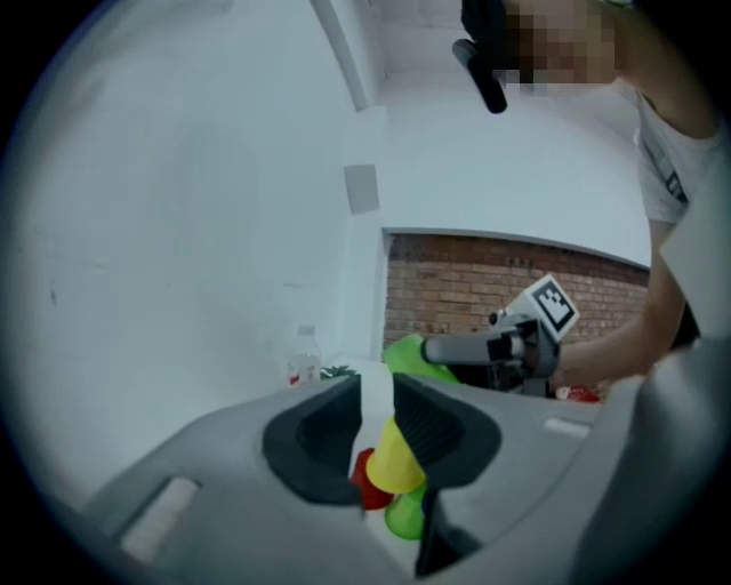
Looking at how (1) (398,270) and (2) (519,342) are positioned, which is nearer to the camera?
(2) (519,342)

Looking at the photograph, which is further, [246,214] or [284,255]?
[284,255]

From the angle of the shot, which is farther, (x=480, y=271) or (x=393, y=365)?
(x=480, y=271)

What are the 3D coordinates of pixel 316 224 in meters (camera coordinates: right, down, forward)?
(-0.184, -0.219, 0.551)

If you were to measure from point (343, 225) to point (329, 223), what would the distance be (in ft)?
0.419

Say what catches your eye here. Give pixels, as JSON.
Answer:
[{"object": "red cup", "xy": [367, 481]}, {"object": "yellow cup", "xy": [400, 457]}]

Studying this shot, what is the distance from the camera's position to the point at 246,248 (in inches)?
11.88

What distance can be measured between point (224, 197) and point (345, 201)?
0.589 metres

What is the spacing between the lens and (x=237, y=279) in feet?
0.942

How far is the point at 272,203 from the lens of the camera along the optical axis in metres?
0.353

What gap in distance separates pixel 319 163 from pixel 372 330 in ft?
2.335

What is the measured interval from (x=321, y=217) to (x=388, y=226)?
36.8 cm

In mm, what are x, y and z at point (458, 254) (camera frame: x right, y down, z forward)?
(482, -192, 883)

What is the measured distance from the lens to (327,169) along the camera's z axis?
0.565m

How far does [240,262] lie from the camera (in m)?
0.292

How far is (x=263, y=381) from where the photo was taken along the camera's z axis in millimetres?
344

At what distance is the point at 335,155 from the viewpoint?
605 millimetres

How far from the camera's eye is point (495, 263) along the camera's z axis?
83.4 centimetres
